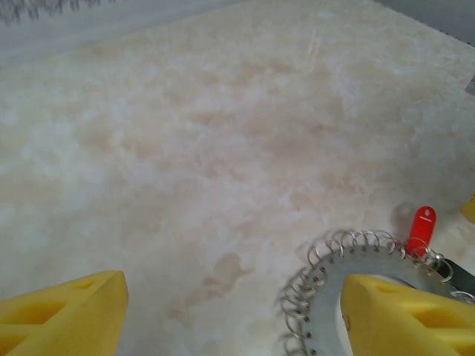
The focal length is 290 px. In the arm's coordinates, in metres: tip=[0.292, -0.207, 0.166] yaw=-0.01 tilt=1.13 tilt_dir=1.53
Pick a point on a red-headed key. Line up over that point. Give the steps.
Red-headed key: pixel (424, 219)
Where the gripper would land: below the picture
Error right in the picture ≈ 0.182 m
Error up in the picture ≈ 0.107 m
Picture right, in the arm's axes = (cos(yaw), sin(yaw)) = (cos(-0.01), sin(-0.01)) = (1.000, -0.010)
Picture up, in the arm's axes = (-sin(yaw), cos(yaw)) = (0.010, 1.000)
Move = error right · picture right + error up · picture up = 0.182 · (1.000, -0.010) + 0.107 · (0.010, 1.000) = (0.183, 0.105) m
Goal = tip + move = (0.292, -0.207) + (0.183, 0.105) = (0.475, -0.102) m
Distance to move = √(0.183² + 0.105²) = 0.211 m
Already lined up (within 0.02 m)? 0.211 ≥ 0.02, so no
